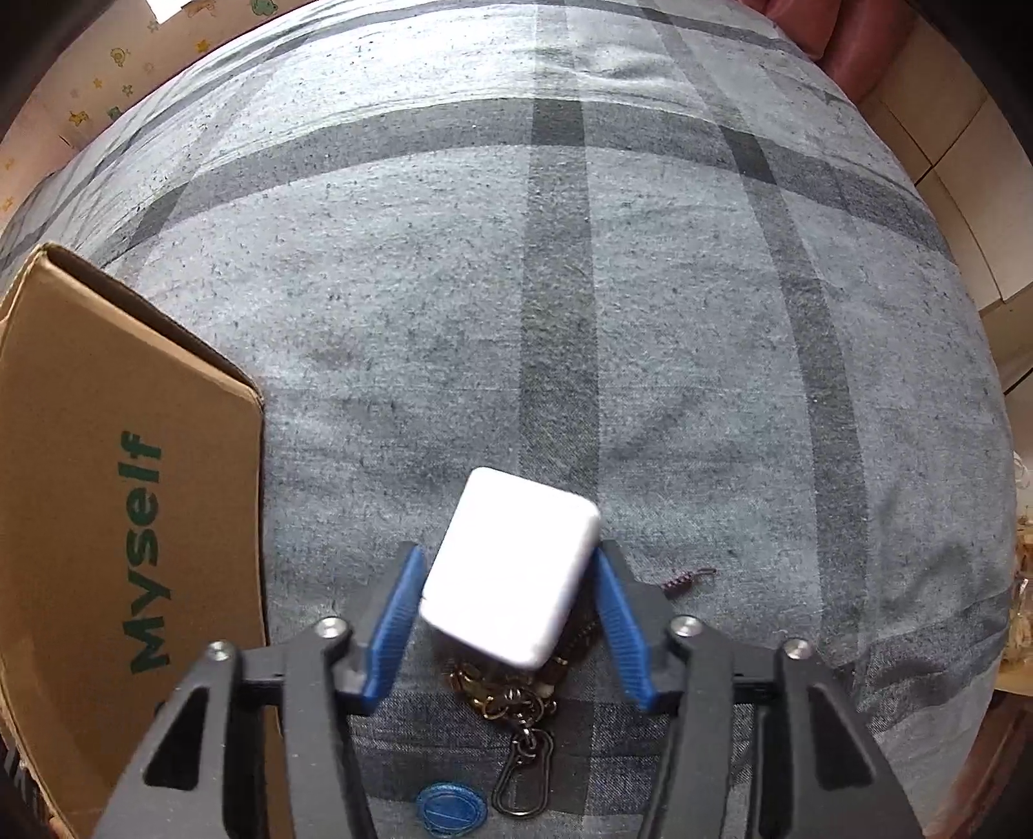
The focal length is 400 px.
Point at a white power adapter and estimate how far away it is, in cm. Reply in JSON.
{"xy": [500, 590], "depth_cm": 10.4}
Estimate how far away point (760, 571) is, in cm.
11.6
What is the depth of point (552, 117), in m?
0.16
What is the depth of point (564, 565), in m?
0.10
